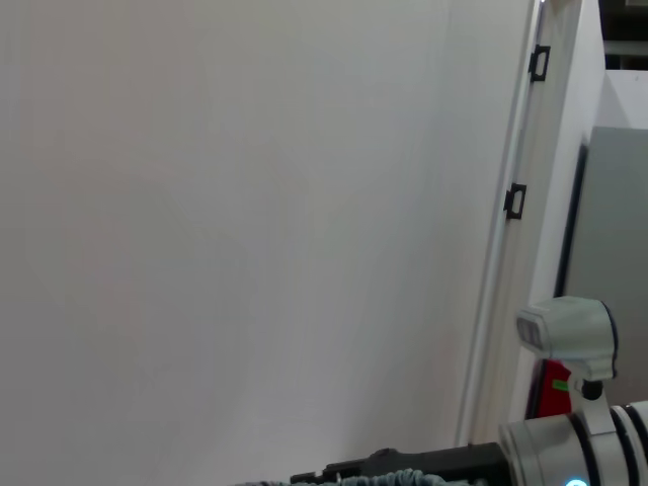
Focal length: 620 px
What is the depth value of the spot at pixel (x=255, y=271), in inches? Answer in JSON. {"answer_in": 19.8}
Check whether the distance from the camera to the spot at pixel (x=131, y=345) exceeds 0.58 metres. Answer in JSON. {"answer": false}
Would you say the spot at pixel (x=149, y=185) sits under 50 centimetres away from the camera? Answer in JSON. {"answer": true}
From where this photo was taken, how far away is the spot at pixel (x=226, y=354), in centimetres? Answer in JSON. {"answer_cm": 48.8}
